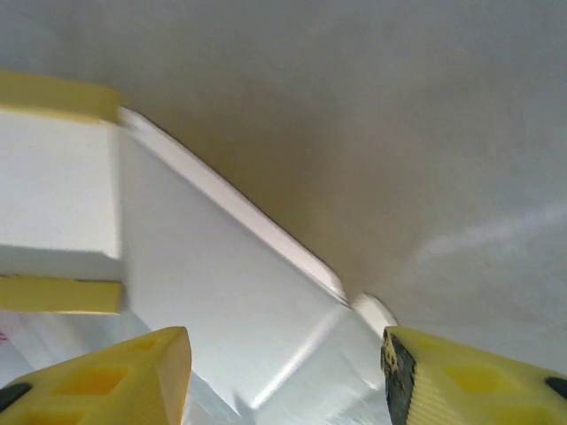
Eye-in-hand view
[INFO] front-most of point (x=314, y=65), point (x=331, y=327): Point (x=314, y=65)
[INFO] point (x=72, y=47) z-depth: 21.0 centimetres
[INFO] distance camera to point (x=551, y=158): 12.3 centimetres
[INFO] point (x=216, y=279)/point (x=454, y=277) farther from lens: Point (x=216, y=279)
[INFO] depth at point (x=319, y=169): 17.0 centimetres
